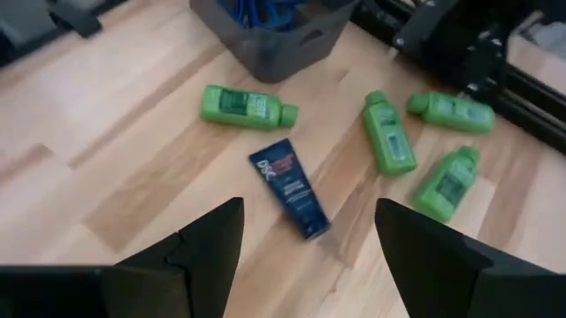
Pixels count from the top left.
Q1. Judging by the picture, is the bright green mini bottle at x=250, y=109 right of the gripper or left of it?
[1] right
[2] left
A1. 2

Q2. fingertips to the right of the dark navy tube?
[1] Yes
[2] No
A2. 1

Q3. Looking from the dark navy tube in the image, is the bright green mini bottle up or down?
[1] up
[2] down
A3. 1

